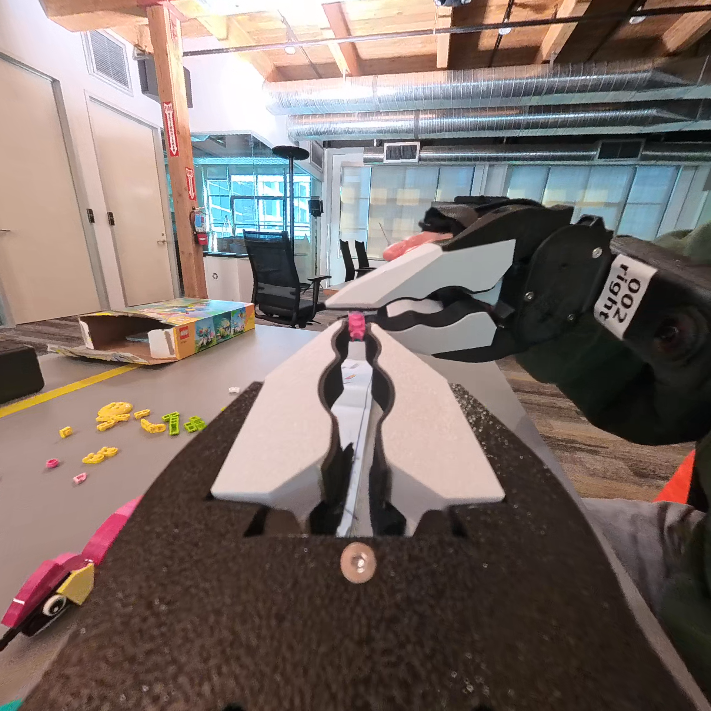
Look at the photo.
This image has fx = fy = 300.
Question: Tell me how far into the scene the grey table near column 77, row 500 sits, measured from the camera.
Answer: Approx. 22.5 cm

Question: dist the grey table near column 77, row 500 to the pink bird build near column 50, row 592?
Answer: Approx. 9.3 cm

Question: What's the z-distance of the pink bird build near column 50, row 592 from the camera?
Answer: Approx. 15.0 cm

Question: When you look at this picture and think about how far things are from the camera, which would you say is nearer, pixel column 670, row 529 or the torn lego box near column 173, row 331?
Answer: Pixel column 670, row 529

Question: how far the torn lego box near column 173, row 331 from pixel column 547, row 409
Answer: Approx. 212.1 cm

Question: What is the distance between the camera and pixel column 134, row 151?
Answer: Approx. 390.5 cm

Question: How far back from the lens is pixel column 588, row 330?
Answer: Approx. 22.3 cm

